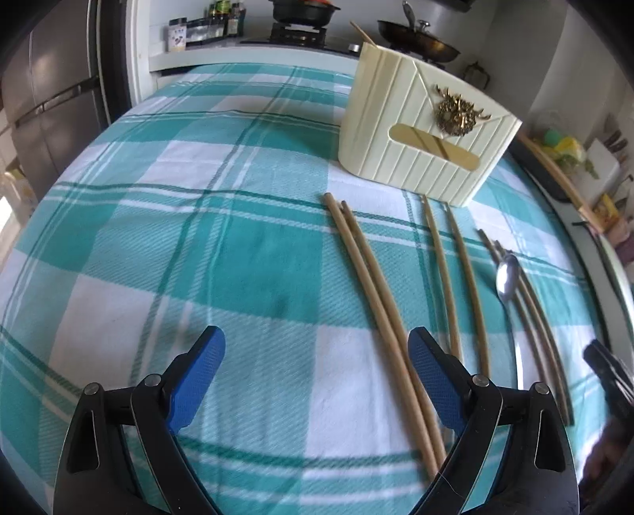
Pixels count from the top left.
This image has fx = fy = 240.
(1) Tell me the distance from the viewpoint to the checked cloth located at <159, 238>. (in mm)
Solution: Around 147 mm.
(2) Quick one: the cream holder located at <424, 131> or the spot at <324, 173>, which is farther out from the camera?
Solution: The spot at <324, 173>, by depth.
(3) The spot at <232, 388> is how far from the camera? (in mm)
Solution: Its depth is about 107 mm.
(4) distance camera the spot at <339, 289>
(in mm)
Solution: The spot at <339, 289> sits about 152 mm away.
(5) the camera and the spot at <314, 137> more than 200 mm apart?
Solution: yes
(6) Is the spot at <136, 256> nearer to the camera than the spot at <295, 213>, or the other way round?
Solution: That would be the spot at <136, 256>.
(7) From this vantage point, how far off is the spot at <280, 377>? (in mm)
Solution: Close to 116 mm.
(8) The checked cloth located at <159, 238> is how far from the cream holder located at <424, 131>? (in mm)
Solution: It comes to 225 mm.
